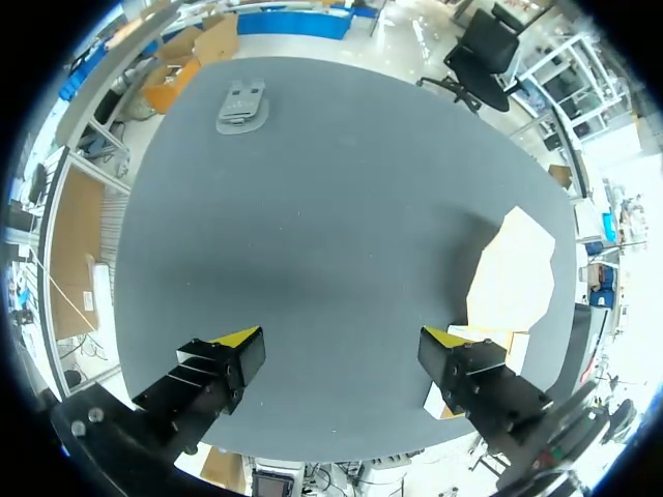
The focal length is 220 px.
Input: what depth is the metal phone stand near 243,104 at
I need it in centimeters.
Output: 23.8
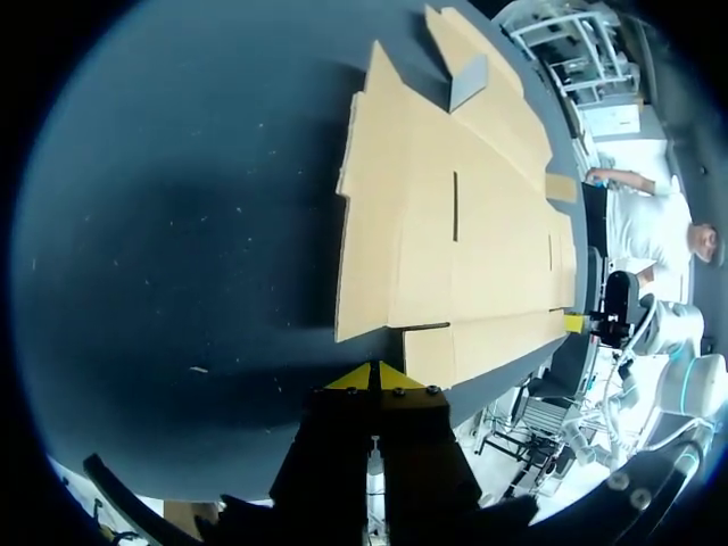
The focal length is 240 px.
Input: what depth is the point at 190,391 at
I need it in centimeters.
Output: 6.4
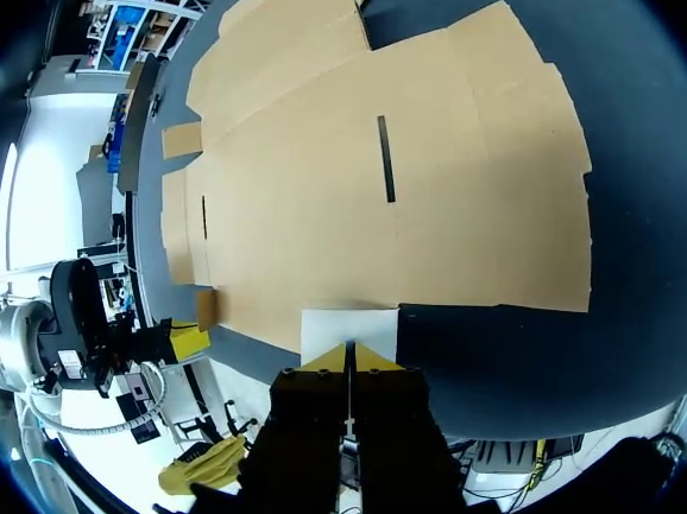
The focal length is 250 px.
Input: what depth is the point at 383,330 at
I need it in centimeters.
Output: 11.0
